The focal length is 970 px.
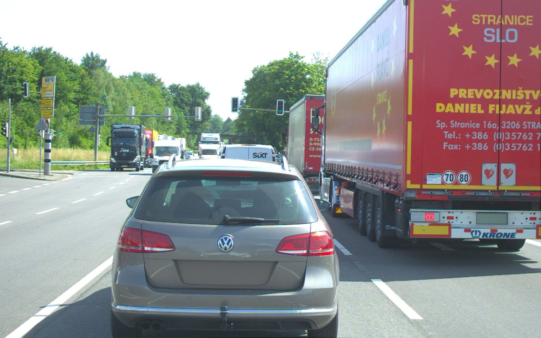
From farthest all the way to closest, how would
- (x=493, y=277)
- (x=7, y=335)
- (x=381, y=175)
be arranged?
(x=381, y=175) → (x=493, y=277) → (x=7, y=335)

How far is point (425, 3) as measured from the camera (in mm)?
12685

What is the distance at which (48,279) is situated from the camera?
37.8 ft

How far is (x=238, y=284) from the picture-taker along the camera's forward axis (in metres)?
6.62

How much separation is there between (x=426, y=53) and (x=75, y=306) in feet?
19.2

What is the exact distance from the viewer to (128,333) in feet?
23.5

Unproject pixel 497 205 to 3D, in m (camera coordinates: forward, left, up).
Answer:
(16.36, -3.88, -0.68)

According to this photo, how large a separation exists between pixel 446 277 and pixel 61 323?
224 inches

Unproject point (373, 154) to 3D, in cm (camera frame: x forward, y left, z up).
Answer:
(1752, -190, 20)

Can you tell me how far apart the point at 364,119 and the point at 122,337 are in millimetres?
12295

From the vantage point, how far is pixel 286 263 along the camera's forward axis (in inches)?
261

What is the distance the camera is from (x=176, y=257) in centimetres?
659

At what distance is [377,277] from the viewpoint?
12.4 meters

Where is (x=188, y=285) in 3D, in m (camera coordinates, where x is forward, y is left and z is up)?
(6.48, 0.54, -0.80)

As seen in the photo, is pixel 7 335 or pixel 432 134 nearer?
pixel 7 335

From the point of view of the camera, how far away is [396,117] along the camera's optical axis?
48.4ft

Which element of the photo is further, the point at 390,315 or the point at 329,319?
the point at 390,315

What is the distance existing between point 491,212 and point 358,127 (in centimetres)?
472

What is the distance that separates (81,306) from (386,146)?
24.8 feet

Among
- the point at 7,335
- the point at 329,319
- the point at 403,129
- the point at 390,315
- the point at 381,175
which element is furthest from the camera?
the point at 381,175

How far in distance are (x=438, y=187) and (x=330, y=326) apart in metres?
6.72

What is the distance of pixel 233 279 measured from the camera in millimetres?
6656
